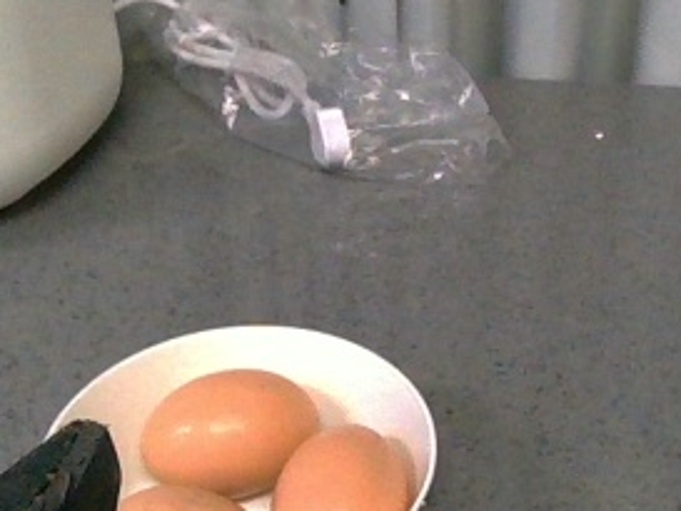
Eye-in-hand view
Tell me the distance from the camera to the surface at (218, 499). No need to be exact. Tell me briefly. Roughly 296 mm.
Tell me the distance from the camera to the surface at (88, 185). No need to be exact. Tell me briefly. Roughly 552 mm.
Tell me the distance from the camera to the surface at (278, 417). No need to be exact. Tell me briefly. Roughly 326 mm.
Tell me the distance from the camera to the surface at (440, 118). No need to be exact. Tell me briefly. Roughly 552 mm.
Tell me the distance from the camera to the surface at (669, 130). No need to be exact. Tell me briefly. Roughly 607 mm.
